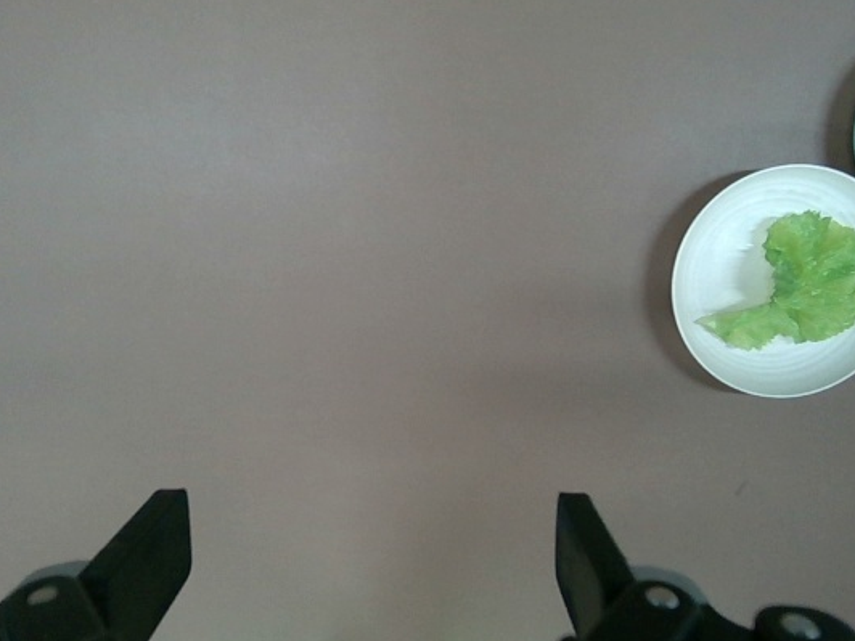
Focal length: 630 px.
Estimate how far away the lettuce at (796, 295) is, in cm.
59.6
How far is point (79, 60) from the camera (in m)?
0.606
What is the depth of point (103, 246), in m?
0.631
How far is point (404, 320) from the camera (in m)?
0.635
